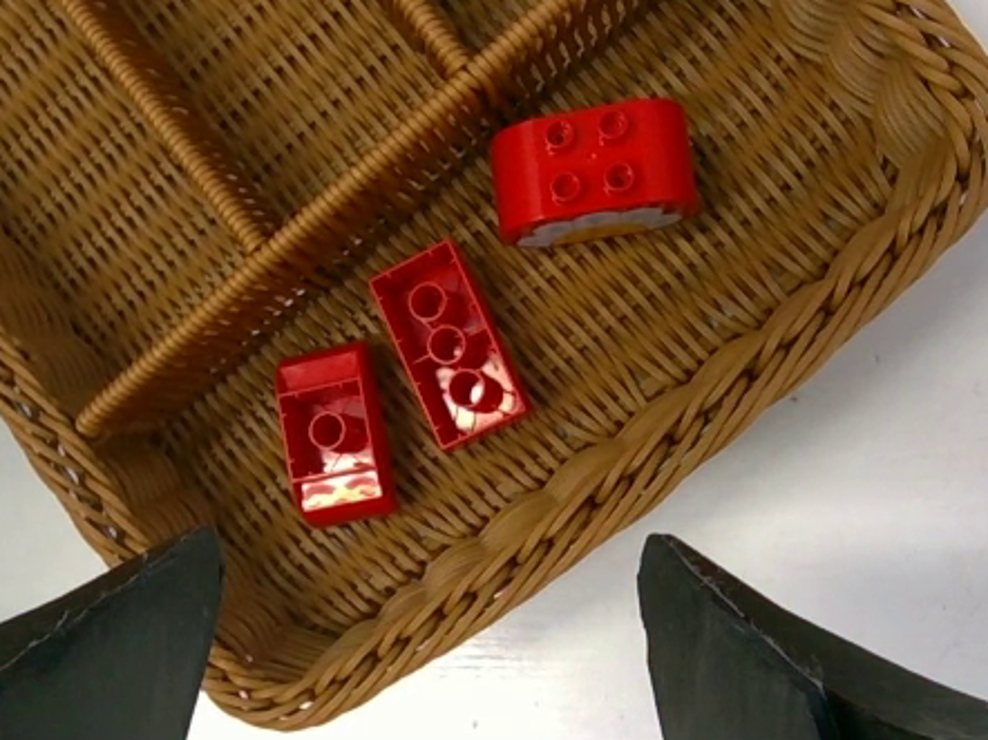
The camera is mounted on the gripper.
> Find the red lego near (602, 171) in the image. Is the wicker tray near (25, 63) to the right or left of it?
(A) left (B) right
A
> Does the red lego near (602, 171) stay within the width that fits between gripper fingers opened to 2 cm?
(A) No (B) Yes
A
